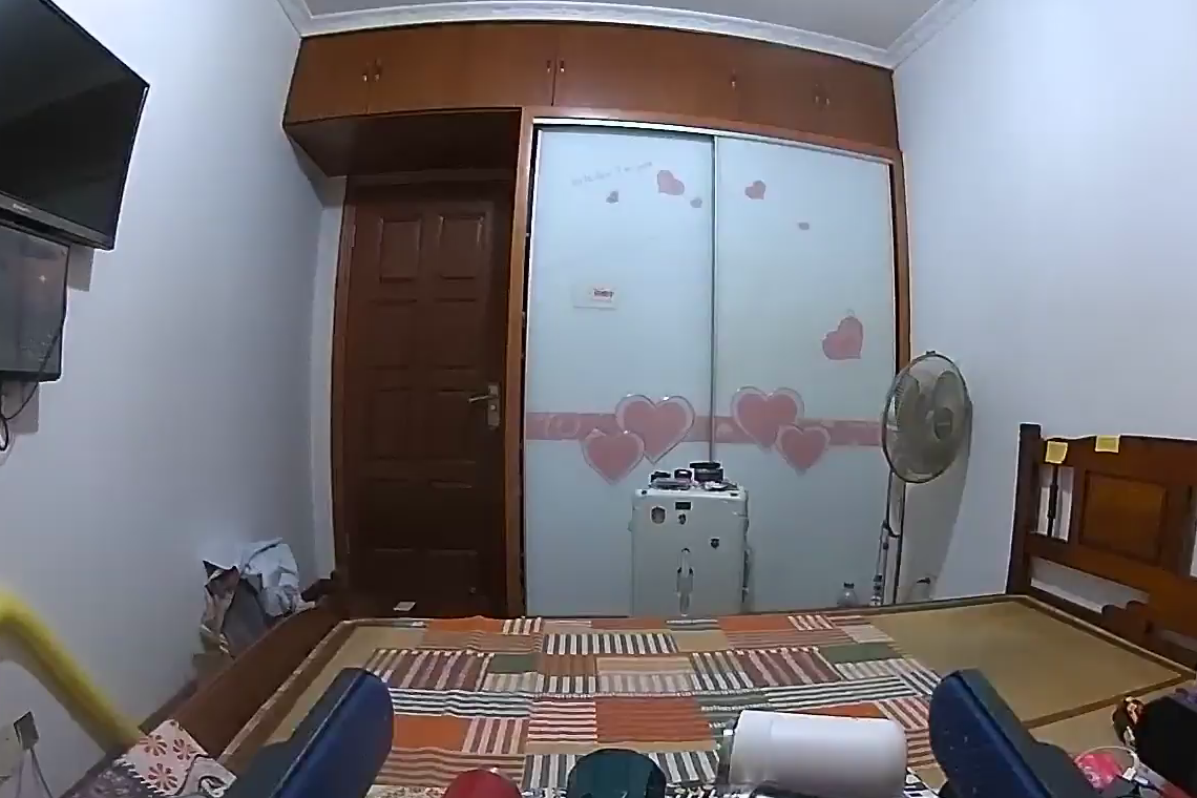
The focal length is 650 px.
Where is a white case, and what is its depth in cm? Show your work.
Location: (688, 549)
Edge pixels: (632, 551), (745, 553)
Size in the image = sqrt((745 - 632)^2 + (553 - 551)^2) = 113 px
Physical size: about 36.3 cm
Depth = focal length * physical size / size in the image = 650 * 36.3 / 113 = 208.8 cm
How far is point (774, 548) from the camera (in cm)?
249.6
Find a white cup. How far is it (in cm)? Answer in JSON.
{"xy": [819, 751], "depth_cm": 43.6}
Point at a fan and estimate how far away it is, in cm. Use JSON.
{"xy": [924, 423], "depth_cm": 195.9}
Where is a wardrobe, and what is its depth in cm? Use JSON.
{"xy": [714, 360], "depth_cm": 239.4}
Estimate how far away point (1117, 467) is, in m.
1.344
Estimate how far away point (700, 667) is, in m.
1.282
